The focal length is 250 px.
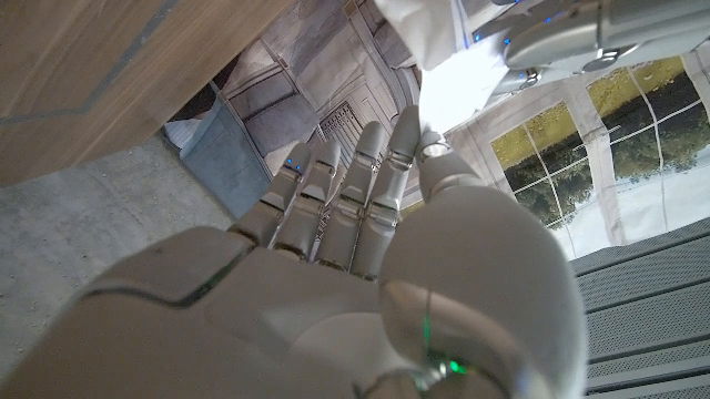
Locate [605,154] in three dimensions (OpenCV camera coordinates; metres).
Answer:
(0.517, -0.104, 0.519)

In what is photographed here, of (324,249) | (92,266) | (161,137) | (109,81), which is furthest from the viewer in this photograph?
(161,137)

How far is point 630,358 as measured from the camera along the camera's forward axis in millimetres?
1019

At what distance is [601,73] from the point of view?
0.481 metres

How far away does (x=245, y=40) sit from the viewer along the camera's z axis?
50.9 centimetres

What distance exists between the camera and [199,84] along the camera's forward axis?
55.6cm

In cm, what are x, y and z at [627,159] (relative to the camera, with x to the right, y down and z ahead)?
(56.3, -9.6, 51.9)

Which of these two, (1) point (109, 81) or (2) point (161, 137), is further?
(2) point (161, 137)

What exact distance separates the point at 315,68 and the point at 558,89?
0.512 m

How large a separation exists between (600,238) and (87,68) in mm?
1024

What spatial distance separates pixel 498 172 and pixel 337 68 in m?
0.428

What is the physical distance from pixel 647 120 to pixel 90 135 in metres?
1.050

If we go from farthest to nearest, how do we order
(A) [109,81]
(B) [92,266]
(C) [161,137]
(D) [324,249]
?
(C) [161,137]
(B) [92,266]
(A) [109,81]
(D) [324,249]

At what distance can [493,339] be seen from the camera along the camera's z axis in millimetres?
40

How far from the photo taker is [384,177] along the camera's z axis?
12.9 cm

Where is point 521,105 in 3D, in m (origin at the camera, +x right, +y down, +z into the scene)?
(0.348, -0.203, 0.529)

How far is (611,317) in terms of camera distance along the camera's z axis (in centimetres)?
112.2

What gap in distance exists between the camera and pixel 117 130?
0.492 m

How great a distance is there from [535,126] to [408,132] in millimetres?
552

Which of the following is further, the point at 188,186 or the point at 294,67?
the point at 188,186

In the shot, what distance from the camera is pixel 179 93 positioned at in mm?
527

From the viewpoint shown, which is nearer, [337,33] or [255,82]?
[337,33]

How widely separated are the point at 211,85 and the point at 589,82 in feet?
2.712
